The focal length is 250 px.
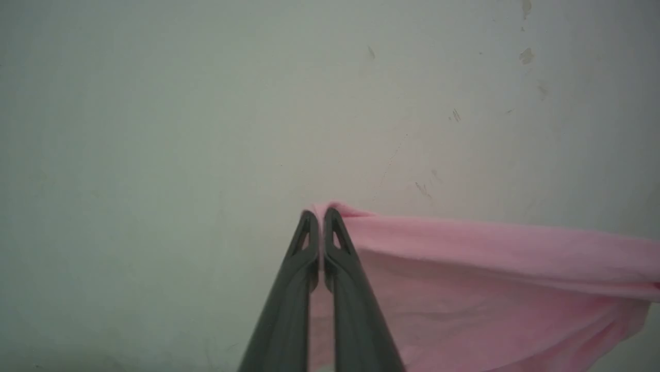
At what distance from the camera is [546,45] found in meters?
0.255

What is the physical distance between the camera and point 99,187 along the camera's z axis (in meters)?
0.291

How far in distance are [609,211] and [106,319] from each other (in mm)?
724

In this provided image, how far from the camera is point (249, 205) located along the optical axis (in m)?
0.304

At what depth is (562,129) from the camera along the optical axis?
0.284 meters

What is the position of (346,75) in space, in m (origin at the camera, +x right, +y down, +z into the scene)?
(0.020, -0.107, 0.260)

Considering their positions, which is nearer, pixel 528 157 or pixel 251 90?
pixel 251 90

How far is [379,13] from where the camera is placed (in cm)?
24.3

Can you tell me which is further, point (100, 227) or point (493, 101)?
point (100, 227)

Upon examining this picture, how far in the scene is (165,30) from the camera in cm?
24.1

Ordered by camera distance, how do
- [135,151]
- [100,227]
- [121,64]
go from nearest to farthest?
[121,64]
[135,151]
[100,227]

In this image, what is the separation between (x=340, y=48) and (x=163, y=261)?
0.335 meters

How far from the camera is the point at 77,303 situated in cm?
34.7

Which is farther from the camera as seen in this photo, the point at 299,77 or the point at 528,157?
the point at 528,157

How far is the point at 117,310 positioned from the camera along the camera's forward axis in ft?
1.154

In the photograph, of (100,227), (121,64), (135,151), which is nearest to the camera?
(121,64)

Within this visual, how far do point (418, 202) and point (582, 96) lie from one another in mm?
219

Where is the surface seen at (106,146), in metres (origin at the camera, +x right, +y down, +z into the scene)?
(-0.246, -0.037, 0.275)

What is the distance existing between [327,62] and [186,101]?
15.1cm

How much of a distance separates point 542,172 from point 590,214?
0.351 feet

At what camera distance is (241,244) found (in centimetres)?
32.1

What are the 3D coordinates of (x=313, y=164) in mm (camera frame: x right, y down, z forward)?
(-16, -18, 289)

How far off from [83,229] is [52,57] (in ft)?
0.660
